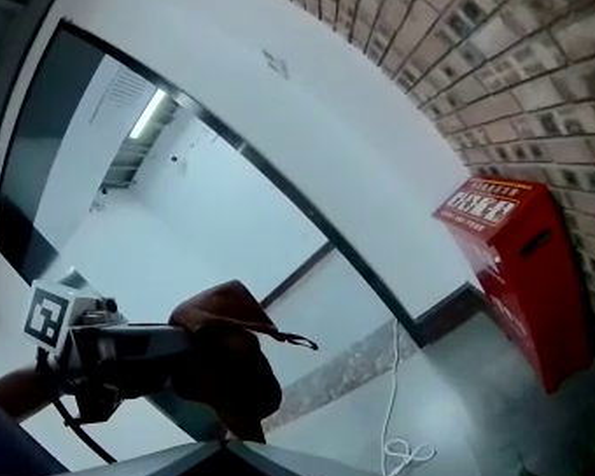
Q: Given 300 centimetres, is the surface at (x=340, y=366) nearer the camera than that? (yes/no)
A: yes
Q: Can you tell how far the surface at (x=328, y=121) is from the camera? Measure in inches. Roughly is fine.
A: 43 inches
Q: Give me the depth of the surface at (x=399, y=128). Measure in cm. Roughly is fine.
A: 92 centimetres
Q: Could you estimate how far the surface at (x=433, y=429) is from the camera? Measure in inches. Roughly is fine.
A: 31 inches
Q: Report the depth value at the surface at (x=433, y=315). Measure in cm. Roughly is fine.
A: 120 centimetres
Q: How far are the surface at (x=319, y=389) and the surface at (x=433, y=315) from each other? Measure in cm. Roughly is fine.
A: 84 centimetres
